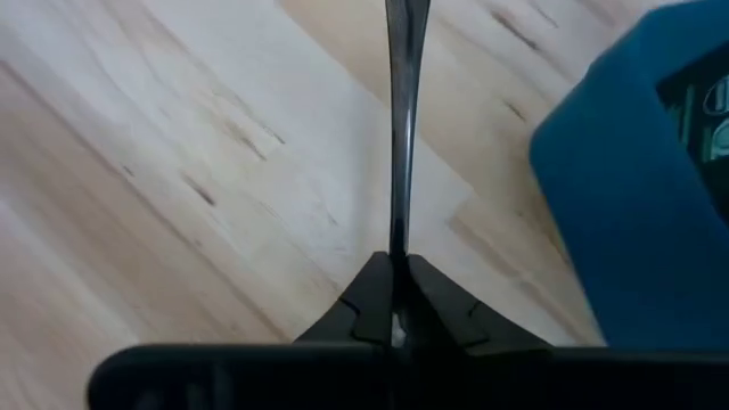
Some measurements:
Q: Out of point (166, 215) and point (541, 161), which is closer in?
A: point (166, 215)
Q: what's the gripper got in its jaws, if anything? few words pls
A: a thin, shiny dark utensil handle
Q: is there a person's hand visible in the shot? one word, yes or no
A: No
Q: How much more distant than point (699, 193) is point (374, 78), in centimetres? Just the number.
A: 6.8
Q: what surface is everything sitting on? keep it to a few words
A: light wood-grain surface
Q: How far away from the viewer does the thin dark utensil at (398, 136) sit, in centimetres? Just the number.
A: 11.1
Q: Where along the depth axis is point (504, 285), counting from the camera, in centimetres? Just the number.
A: 15.5
